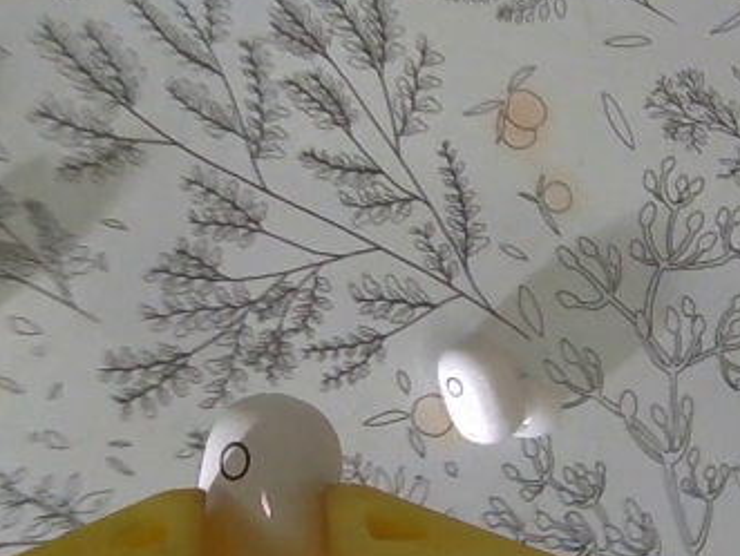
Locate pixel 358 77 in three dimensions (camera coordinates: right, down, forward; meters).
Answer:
(-0.003, -0.044, 0.188)

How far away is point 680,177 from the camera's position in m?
0.205

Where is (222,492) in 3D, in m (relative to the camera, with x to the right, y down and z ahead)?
(-0.015, 0.022, 0.091)

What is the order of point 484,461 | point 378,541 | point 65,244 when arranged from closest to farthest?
point 378,541, point 65,244, point 484,461

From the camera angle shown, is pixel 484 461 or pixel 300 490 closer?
pixel 300 490

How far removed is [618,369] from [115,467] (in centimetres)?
10.9

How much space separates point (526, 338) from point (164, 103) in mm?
92

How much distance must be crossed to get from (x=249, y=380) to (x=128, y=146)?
55mm

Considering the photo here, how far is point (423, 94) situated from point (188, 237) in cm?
6.0

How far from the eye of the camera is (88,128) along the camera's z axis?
0.174m

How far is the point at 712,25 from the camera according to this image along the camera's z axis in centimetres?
20.8

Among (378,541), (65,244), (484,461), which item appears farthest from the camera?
(484,461)

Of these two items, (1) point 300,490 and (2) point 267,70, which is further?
(2) point 267,70

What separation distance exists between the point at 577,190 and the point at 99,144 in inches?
4.12

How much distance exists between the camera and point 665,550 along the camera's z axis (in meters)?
0.202

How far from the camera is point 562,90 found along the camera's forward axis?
0.199 meters

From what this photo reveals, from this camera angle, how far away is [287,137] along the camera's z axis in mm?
184

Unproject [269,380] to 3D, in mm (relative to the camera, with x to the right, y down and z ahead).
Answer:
(-21, 21, 182)

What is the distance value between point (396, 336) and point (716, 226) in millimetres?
78

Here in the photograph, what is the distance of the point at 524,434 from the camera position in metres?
0.193

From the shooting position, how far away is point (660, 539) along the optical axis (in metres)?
0.202

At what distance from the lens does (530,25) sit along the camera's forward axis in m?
0.198

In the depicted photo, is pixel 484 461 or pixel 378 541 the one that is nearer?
pixel 378 541
